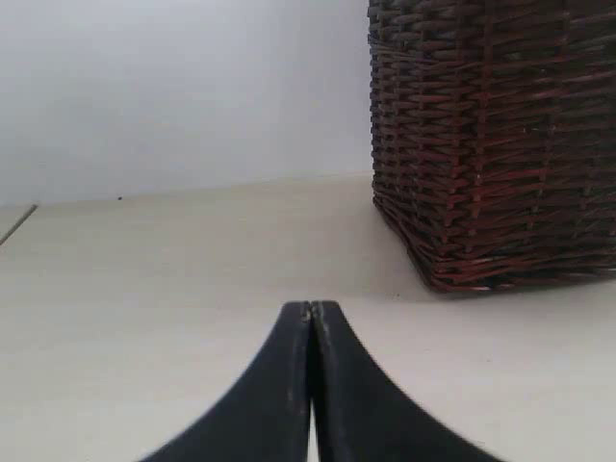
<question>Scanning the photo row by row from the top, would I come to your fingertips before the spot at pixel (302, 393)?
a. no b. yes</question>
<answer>b</answer>
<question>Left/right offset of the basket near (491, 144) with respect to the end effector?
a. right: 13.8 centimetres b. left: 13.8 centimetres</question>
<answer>a</answer>
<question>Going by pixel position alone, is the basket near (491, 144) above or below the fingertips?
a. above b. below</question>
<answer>a</answer>
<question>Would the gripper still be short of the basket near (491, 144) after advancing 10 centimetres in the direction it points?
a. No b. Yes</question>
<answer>b</answer>
